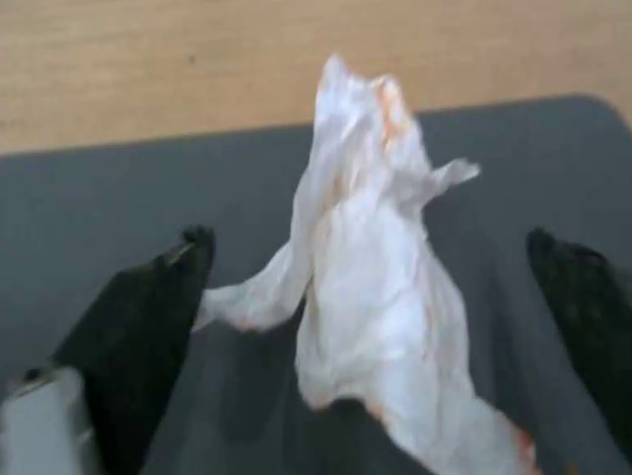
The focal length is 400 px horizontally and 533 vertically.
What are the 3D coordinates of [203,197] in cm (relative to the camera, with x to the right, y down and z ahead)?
(-4.5, -1.2, 16.5)

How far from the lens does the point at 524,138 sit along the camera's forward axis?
17.8 cm

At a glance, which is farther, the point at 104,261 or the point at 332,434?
the point at 104,261

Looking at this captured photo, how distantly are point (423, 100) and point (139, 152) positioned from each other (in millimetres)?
133

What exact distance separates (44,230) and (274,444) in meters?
0.11

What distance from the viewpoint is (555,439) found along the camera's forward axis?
4.44 inches

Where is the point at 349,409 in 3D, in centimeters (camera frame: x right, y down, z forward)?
(1.0, 3.9, 12.0)

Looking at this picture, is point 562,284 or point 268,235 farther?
point 268,235

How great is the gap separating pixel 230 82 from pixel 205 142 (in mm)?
39

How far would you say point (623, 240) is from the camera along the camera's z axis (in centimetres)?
14.9

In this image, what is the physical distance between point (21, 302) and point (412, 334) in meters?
0.13

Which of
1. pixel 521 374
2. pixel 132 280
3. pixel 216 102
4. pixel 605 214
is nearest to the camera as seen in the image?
pixel 132 280

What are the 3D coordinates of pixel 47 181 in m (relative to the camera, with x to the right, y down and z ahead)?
(-0.111, -0.017, 0.172)

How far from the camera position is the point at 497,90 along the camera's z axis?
19.9 centimetres

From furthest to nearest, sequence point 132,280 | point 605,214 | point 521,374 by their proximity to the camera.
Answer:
point 605,214, point 521,374, point 132,280

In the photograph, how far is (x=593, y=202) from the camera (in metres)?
0.16

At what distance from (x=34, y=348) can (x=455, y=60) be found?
8.21 inches

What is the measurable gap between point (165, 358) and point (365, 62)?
0.525ft

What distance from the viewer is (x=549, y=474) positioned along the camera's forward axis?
109 mm

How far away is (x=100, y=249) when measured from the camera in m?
0.15

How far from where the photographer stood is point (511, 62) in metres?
0.21

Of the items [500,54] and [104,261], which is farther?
[500,54]

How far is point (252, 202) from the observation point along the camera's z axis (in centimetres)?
16.2
